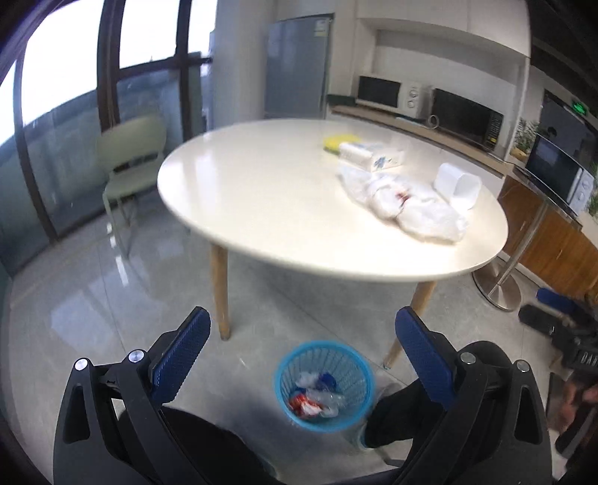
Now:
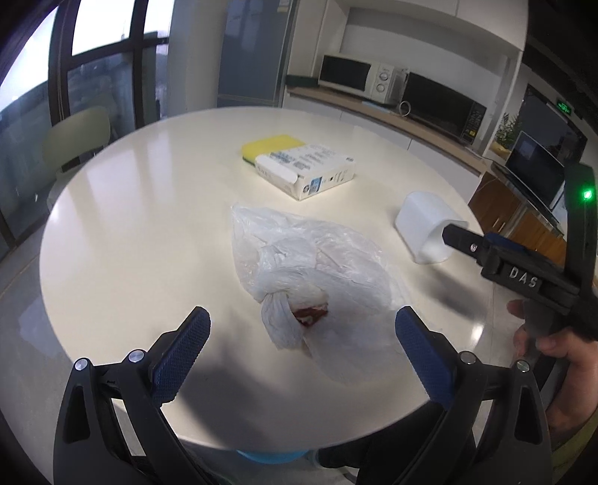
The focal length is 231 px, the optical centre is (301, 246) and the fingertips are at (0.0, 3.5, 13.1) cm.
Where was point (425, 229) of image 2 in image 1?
[453, 182]
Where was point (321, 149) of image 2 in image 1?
[377, 144]
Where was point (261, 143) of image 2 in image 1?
[337, 137]
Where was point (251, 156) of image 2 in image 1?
[334, 145]
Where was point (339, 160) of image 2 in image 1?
[392, 150]
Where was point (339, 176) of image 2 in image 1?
[394, 160]
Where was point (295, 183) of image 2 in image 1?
[369, 158]
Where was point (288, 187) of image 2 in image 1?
[364, 161]
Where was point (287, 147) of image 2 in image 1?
[356, 140]
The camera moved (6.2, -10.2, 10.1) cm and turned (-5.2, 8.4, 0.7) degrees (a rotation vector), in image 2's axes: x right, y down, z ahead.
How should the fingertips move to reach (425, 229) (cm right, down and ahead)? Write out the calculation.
Same point in image 1: (453, 182)
Lens distortion: too large to triangulate
Depth ~ 18.2 cm
Right of the camera ~ 10.9 cm
Down from the camera ~ -1.5 cm
From the fingertips = (right, down, depth) - fingertips = (10.9, -1.5, 18.2) - (0.0, 3.5, 13.1) = (10.9, -5.0, 5.1) cm
Between the fingers? no
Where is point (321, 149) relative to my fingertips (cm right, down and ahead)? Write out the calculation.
Same point in image 1: (377, 144)
Lens distortion: too large to triangulate
Depth ~ 28.1 cm
Right of the camera ~ 2.6 cm
Down from the camera ~ -12.6 cm
From the fingertips = (right, down, depth) - fingertips = (2.6, -12.6, 28.1) - (0.0, 3.5, 13.1) = (2.6, -16.1, 15.0) cm
Between the fingers? no
